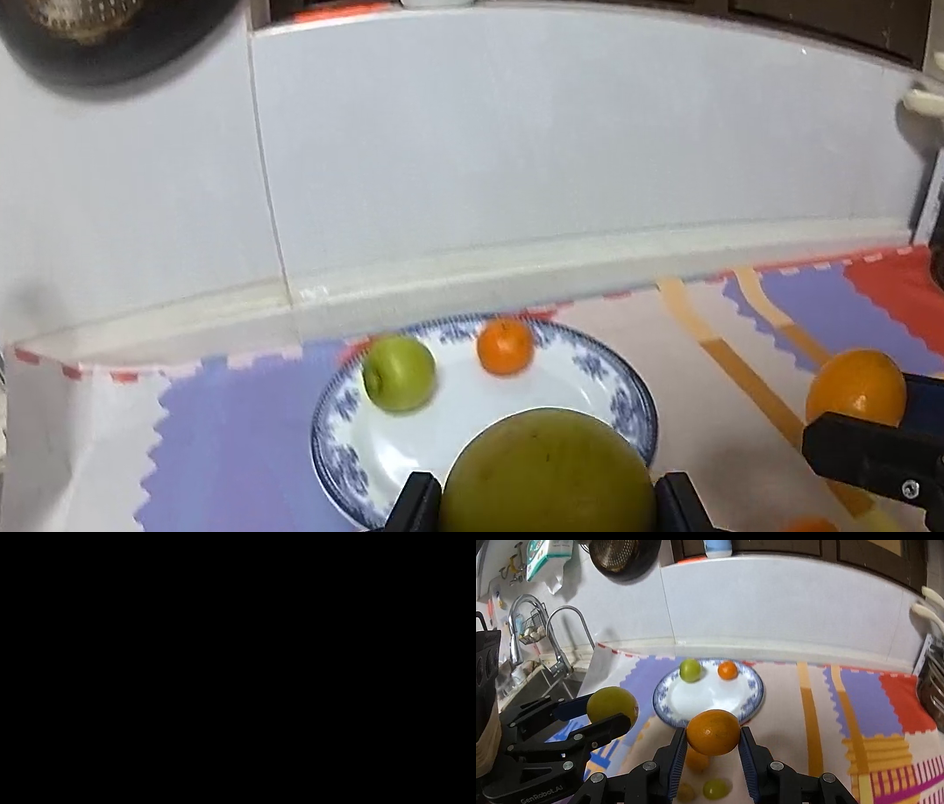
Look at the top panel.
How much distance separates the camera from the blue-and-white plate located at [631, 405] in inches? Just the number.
13.7
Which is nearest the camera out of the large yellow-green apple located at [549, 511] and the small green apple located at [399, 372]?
large yellow-green apple
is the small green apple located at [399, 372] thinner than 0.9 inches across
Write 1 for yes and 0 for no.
0
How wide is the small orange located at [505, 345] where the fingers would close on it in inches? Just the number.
1.6
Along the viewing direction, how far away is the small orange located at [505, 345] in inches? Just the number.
14.6
